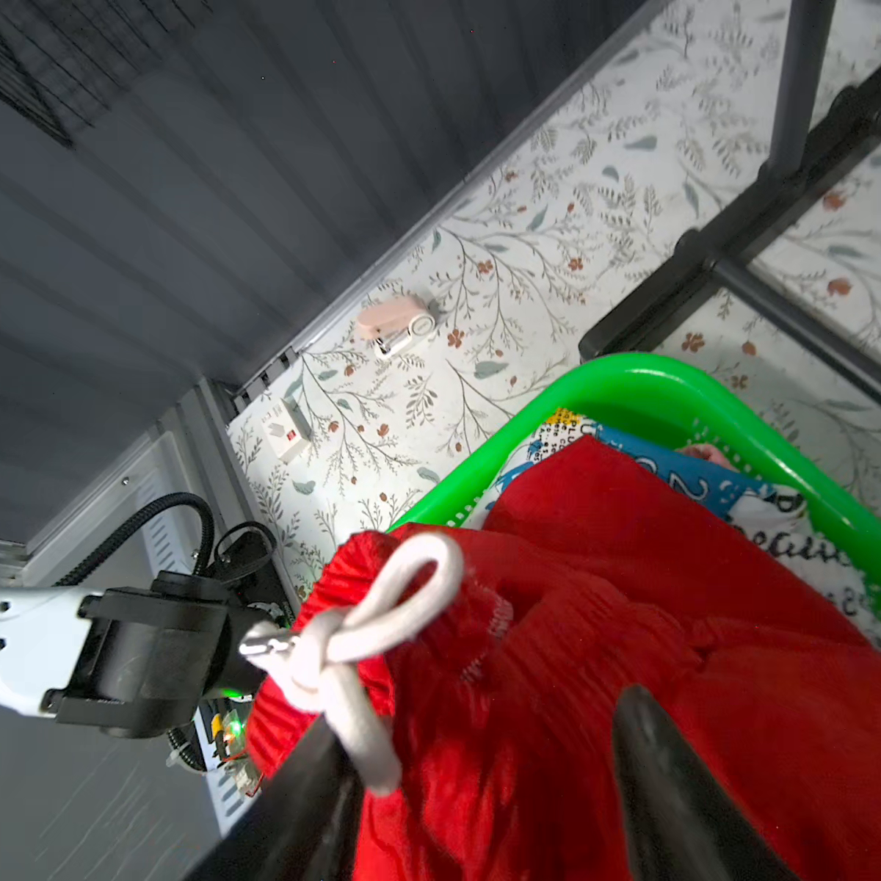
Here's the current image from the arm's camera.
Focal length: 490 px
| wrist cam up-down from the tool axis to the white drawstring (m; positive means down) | -0.021 |
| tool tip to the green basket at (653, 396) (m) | 0.222 |
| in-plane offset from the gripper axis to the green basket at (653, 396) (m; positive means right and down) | [0.088, 0.022] |
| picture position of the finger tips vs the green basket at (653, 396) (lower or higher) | lower |
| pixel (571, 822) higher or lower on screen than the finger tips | lower |
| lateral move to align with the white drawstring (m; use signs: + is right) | -0.031 |
